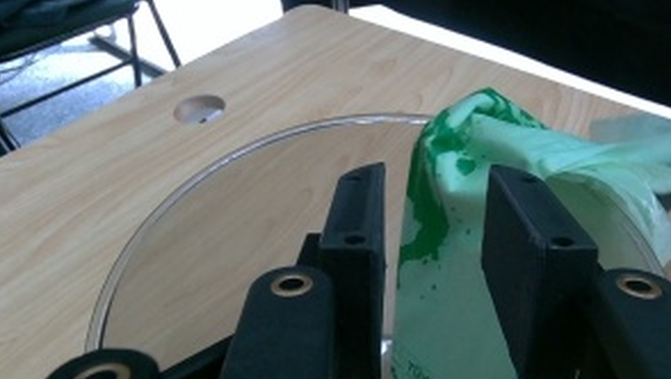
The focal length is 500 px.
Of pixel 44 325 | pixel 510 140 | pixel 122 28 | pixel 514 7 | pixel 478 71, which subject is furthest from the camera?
pixel 122 28

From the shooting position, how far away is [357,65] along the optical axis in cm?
54.8

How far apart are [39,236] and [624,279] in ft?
1.383

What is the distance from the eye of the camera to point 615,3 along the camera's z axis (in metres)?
1.127

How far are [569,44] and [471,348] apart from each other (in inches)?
53.06

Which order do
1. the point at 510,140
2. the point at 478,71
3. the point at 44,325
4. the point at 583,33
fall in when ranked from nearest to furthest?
the point at 510,140 < the point at 44,325 < the point at 478,71 < the point at 583,33

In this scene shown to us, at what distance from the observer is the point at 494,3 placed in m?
1.387

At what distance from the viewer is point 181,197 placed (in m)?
0.178

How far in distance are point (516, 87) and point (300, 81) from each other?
227 millimetres

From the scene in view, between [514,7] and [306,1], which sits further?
[306,1]

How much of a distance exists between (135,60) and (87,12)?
16.10 inches

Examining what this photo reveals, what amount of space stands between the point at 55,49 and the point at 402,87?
1.866m

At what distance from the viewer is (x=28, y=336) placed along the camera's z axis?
0.333m

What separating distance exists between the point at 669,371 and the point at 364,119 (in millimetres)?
169

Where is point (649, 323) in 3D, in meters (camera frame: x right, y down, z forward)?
(0.040, 0.017, 0.058)

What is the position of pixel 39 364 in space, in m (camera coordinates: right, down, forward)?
(-0.177, 0.105, 0.318)

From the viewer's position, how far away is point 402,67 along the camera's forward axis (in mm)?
536

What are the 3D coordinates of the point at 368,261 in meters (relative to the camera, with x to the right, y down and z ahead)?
(0.005, 0.011, 0.075)

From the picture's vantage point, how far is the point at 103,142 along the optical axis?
477mm

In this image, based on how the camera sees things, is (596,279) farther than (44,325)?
No

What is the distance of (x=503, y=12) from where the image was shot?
1.378 m

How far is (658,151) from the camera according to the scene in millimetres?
208

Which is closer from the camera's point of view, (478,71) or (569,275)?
(569,275)
